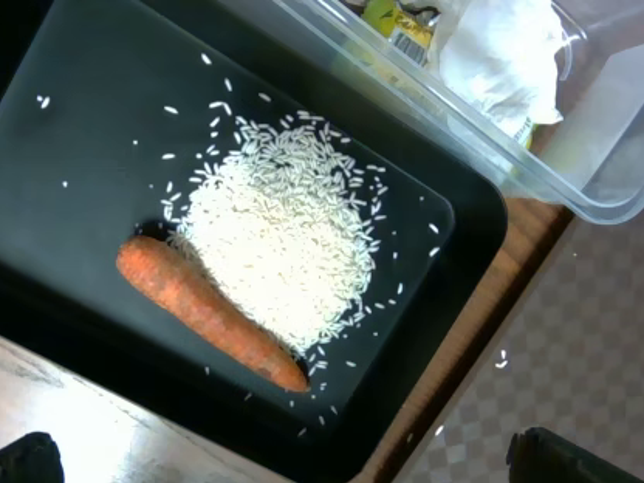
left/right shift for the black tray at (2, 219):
Left by 14.9 cm
